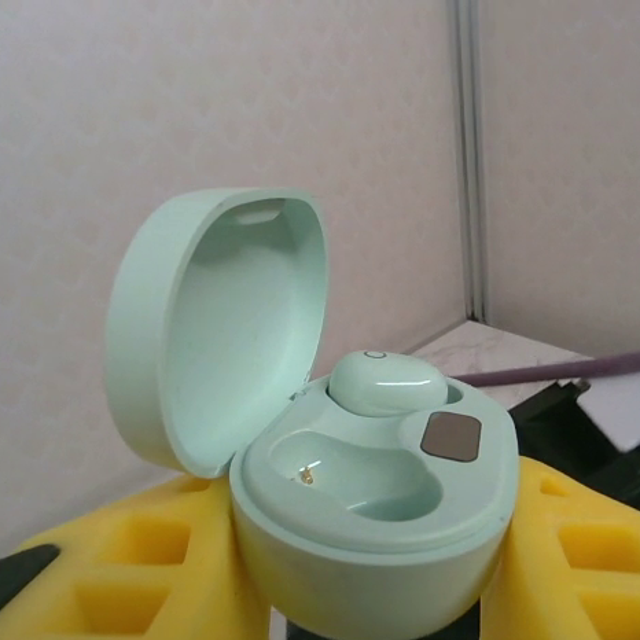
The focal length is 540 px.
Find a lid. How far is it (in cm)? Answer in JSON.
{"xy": [217, 302], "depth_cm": 8.4}
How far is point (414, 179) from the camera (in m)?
0.881
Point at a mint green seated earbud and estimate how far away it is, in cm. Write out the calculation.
Location: (370, 383)
Edge pixels: (328, 384), (447, 384)
Size in the image = 447 - 328 = 119 px
Real size ≈ 2.1 cm
Distance from the camera = focal length × real size / size in the image = 540 × 2.1 / 119 = 9.5 cm
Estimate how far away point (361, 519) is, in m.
0.061
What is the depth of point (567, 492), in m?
0.076
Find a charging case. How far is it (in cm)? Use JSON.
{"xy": [199, 408], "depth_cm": 7.9}
